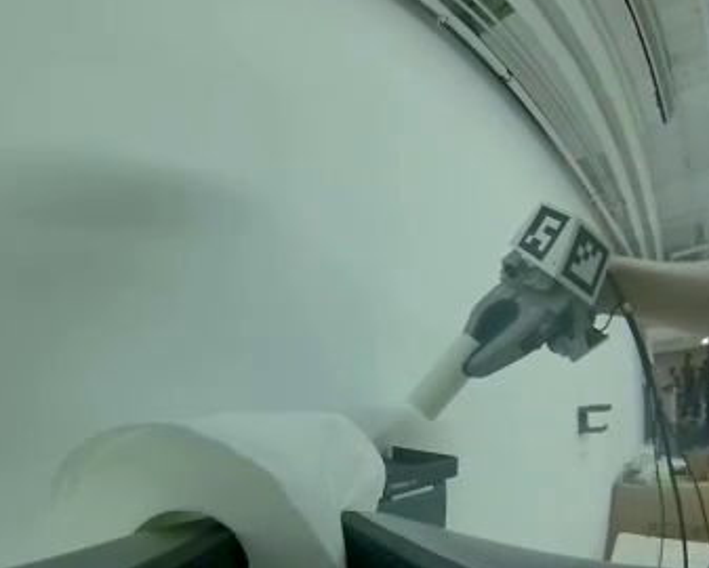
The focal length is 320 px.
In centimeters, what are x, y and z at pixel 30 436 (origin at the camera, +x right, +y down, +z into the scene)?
(-24.3, 10.2, 14.3)

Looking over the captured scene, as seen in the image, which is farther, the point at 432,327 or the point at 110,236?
the point at 432,327

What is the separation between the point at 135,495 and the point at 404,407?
0.389m

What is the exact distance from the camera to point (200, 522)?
59 millimetres

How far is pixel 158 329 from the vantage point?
0.791 ft

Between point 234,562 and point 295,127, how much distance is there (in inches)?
18.71

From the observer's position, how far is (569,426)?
820 millimetres

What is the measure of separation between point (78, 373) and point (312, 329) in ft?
0.775

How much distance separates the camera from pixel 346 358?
368 millimetres

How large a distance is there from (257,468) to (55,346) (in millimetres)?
242

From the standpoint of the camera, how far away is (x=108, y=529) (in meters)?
0.056

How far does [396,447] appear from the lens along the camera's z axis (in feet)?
1.235

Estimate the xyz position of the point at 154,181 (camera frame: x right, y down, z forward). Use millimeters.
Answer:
(-191, -111, 281)

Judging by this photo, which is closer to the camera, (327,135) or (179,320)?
(179,320)

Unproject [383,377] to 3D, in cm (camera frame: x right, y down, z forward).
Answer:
(4.0, 11.8, 39.9)

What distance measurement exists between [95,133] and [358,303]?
1.154ft

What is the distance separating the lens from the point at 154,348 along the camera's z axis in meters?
0.234

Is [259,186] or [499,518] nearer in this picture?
[259,186]

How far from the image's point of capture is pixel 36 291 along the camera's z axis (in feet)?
0.596

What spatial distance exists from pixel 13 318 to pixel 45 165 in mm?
151

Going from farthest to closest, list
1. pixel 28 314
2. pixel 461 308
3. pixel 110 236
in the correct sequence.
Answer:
pixel 461 308 > pixel 110 236 > pixel 28 314

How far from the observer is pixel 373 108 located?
1.862 feet

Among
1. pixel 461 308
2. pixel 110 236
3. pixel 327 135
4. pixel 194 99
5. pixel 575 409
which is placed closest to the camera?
pixel 110 236
